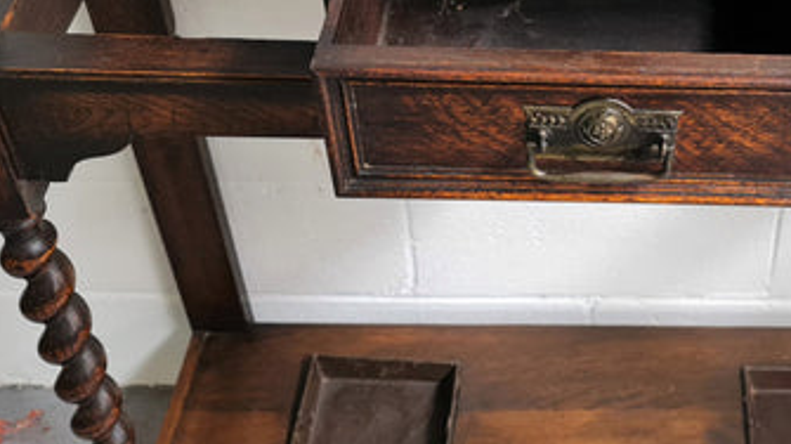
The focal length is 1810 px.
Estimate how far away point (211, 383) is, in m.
1.88
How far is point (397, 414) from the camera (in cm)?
187.9
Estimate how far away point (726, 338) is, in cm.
194.1
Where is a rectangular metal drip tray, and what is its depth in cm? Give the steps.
Position in the image: (371, 423)
Edge pixels: (289, 442), (454, 405)
Size in the image = sqrt((454 - 289)^2 + (442 - 405)^2) = 169 px
Physical size: about 17.4 cm
Distance = focal length * physical size / size in the image = 1810 * 17.4 / 169 = 186.4 cm
